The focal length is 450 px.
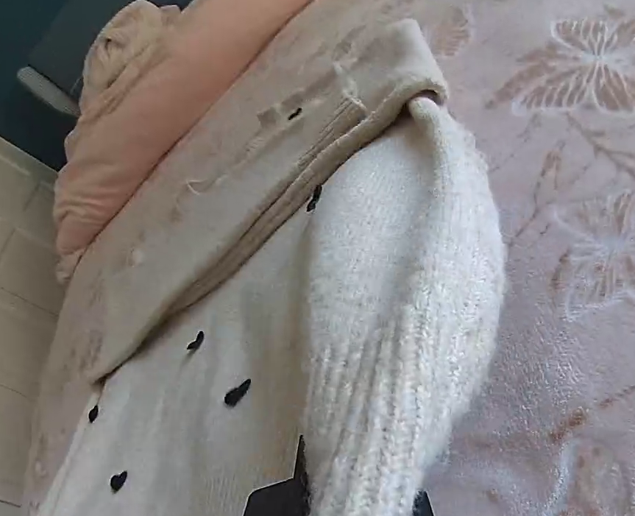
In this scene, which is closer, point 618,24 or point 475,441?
point 475,441

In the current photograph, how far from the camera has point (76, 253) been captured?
1.06 metres

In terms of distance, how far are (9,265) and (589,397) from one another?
191.8 cm

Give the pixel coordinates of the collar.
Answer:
(408,65)

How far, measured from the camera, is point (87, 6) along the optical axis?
140.7 centimetres

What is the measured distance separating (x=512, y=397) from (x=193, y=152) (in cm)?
71.3

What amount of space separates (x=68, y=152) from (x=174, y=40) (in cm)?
64.5

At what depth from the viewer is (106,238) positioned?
96.0cm

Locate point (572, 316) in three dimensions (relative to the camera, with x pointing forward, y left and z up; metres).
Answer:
(0.175, -0.110, -0.022)

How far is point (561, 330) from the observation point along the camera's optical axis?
0.18 metres

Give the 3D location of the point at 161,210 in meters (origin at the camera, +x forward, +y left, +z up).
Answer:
(0.723, 0.255, 0.085)

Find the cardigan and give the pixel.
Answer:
[187,418]

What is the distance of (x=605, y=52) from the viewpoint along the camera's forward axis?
0.24m

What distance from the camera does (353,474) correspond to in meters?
0.09

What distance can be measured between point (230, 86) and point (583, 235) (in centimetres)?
83.1

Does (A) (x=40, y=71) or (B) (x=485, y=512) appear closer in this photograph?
(B) (x=485, y=512)

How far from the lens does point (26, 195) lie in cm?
179.9

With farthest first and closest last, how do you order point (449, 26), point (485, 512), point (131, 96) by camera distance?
point (131, 96) → point (449, 26) → point (485, 512)

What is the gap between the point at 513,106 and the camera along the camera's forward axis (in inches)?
10.88
